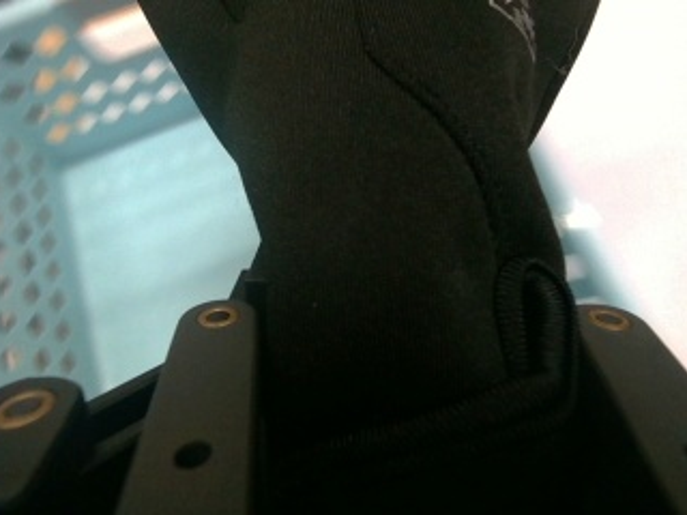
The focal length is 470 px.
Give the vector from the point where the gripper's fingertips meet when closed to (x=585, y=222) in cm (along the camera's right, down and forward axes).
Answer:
(10.7, -2.0, 11.6)

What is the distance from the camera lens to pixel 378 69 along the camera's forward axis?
0.075 meters

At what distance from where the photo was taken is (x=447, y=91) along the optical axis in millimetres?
74

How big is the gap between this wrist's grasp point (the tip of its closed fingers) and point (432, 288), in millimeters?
42

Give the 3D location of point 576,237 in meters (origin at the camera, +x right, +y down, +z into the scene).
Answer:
(0.115, -0.010, 0.225)

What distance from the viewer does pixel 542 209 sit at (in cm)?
7.7

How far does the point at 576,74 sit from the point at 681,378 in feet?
0.775

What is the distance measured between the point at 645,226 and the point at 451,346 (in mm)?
207

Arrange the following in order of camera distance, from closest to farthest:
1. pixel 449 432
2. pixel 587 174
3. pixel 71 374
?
1. pixel 449 432
2. pixel 71 374
3. pixel 587 174

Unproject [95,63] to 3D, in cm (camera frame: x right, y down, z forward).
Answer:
(-11.3, -8.9, 21.5)

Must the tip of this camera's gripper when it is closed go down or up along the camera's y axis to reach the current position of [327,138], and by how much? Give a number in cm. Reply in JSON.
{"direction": "up", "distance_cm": 2.1}

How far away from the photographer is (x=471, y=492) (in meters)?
0.067

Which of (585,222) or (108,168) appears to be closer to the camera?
(585,222)

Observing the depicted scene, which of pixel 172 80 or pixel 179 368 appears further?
pixel 172 80

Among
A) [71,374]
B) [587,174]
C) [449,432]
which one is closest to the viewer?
[449,432]

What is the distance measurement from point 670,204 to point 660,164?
0.023 metres

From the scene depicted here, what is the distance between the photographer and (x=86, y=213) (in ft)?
0.817

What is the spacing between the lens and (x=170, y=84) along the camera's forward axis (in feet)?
0.784

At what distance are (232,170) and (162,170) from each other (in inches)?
1.53

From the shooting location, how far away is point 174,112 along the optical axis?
0.828ft

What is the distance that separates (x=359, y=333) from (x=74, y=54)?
0.210 metres

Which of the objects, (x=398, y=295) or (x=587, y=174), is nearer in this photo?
(x=398, y=295)

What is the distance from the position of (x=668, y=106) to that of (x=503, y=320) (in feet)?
0.800

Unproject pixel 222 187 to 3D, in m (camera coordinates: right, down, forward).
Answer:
(-0.063, -0.036, 0.246)

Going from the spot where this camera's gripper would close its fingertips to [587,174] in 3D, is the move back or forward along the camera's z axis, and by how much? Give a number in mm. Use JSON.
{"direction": "forward", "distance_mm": 123}

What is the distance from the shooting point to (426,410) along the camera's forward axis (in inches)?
2.74

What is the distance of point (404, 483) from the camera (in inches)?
2.61
